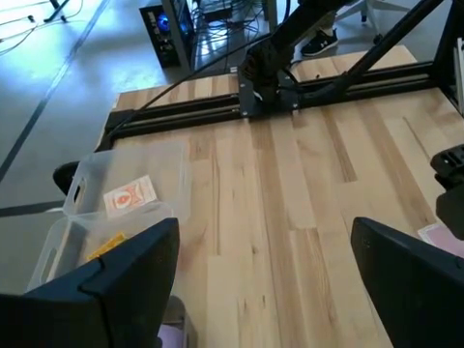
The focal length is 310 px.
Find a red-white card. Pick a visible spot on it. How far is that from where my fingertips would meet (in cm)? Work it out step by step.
Where the fingertips would meet: pixel (270, 231), depth ≈ 11.0 cm
Red-white card: pixel (130, 196), depth ≈ 56.7 cm
Ahead = object depth − fingertip depth = 56.7 − 11.0 = 45.7 cm
Right of the fingertips ≈ -21.1 cm
Down from the fingertips ≈ 1.7 cm
Distance = √(ahead² + right² + down²) = √(45.7² + (-21.1)² + 1.7²) = 50.4 cm
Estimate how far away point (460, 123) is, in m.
0.58
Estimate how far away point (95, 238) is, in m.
0.54
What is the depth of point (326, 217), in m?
0.50
